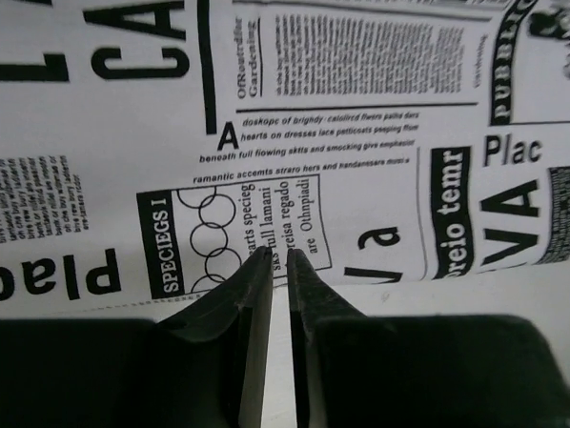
distance camera to the surface at (445, 95)	22.7 cm.
Euclidean the surface at (271, 348)–the printed fabric at (367, 124)	15.6 cm.
